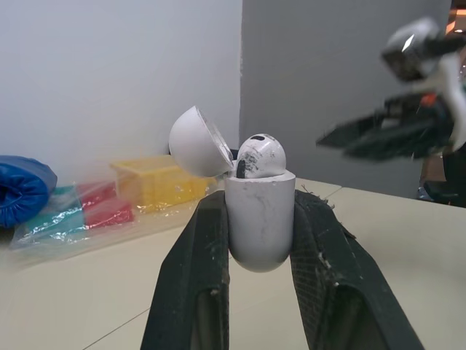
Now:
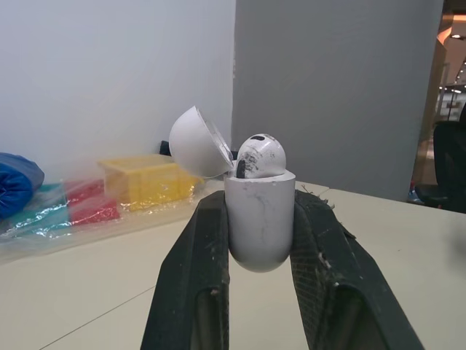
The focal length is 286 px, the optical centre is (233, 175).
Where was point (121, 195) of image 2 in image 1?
[136, 197]
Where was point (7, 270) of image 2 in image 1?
[30, 275]
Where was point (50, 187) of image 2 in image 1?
[63, 190]
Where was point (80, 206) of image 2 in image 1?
[96, 209]
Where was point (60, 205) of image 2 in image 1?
[76, 209]
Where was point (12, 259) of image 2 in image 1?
[33, 264]
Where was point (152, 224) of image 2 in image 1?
[169, 226]
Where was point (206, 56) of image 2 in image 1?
[213, 55]
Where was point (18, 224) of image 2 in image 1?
[35, 229]
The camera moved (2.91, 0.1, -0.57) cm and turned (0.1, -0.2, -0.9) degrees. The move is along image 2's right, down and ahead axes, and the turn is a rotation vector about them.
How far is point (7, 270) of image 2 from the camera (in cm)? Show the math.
Same point in image 1: (30, 275)
Lens distortion: small
With the camera's turn undone = (30, 275) rotated by (-0.1, 0.2, 0.9) degrees = (30, 272)
Disparity in x = 30 - 7 = 23 px
Pixels from centre = 30 - 233 = -203 px
Depth = (focal length · move right - pixels from centre · move ahead) / disparity = (286 · 2.91 - (-203) · (-0.57)) / 23 = (832.26 - 115.71) / 23 = 716.55 / 23 = 31.2 cm
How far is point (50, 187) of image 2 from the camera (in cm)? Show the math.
Same point in image 1: (63, 190)
Lens distortion: small
With the camera's turn undone = (63, 190) rotated by (-0.1, 0.2, 0.9) degrees = (64, 188)
Disparity in x = 64 - 50 = 14 px
Pixels from centre = 64 - 233 = -169 px
Depth = (focal length · move right - pixels from centre · move ahead) / disparity = (286 · 2.91 - (-169) · (-0.57)) / 14 = (832.26 - 96.33) / 14 = 735.93 / 14 = 52.6 cm
